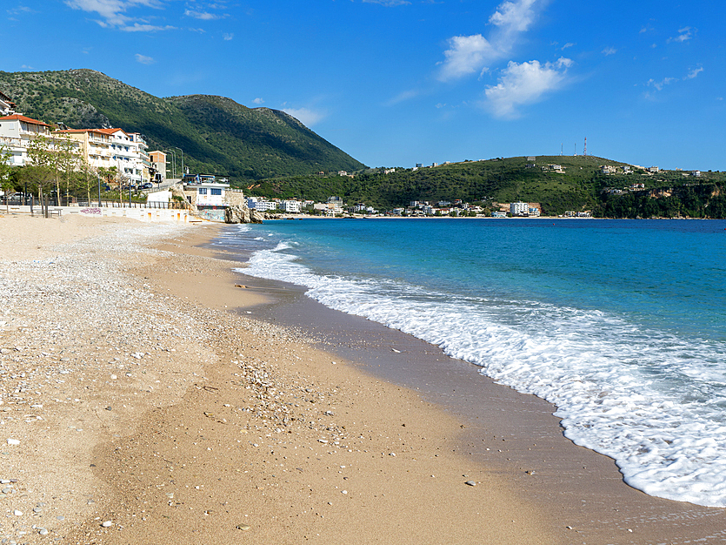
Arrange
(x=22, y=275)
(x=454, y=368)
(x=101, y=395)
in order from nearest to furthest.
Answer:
1. (x=101, y=395)
2. (x=454, y=368)
3. (x=22, y=275)

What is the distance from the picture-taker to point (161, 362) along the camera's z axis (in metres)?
6.56

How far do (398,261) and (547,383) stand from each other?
20248 millimetres

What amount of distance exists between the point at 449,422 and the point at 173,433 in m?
3.01

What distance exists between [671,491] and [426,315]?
24.4 ft

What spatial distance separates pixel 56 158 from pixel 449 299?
56079 millimetres

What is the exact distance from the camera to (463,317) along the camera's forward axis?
36.7 feet

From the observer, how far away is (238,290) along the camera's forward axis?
1465cm

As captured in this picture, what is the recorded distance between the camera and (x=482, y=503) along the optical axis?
12.9 ft

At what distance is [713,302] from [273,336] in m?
13.1

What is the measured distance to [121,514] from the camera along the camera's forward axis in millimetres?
3381

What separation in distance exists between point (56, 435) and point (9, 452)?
0.45 metres

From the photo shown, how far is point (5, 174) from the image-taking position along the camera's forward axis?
47035 millimetres

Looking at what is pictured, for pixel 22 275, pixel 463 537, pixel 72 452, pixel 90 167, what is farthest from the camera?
pixel 90 167

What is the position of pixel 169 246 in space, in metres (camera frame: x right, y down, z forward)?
(-12.02, -1.59, 30.39)

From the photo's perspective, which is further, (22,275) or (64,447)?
(22,275)

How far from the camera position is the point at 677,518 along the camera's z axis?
376 centimetres

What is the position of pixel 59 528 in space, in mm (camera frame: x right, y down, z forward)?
(-1940, 1637, 3138)

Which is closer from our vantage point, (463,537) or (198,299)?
(463,537)

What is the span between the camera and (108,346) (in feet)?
22.3

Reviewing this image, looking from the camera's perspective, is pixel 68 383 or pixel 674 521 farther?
pixel 68 383

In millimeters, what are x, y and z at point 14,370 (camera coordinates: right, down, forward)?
(-3906, 1101, 5532)

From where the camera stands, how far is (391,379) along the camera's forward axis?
7125 mm
